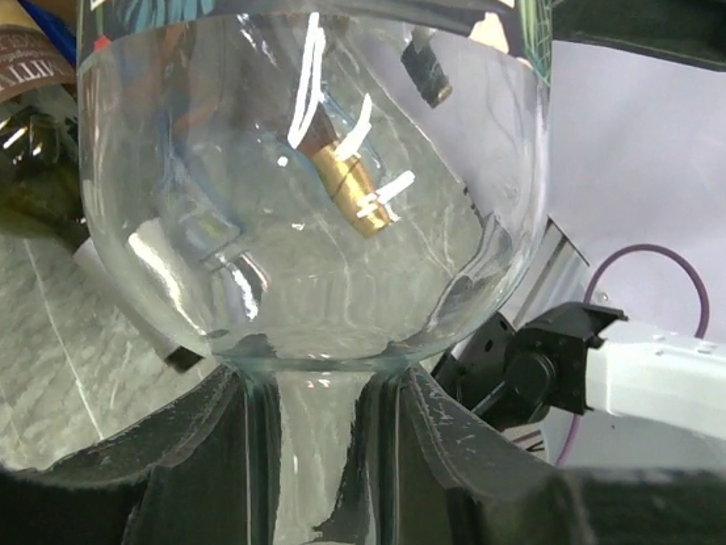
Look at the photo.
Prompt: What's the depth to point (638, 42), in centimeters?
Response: Somewhere near 21.9 cm.

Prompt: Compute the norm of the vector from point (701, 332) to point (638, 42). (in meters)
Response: Straight line: 0.588 m.

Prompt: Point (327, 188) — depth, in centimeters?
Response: The depth is 7.7 cm.

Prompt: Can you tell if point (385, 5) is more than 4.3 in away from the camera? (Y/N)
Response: N

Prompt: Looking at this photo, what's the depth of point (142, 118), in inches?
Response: Roughly 3.2 in from the viewpoint.

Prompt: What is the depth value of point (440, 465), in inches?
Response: I'd estimate 2.9 in.

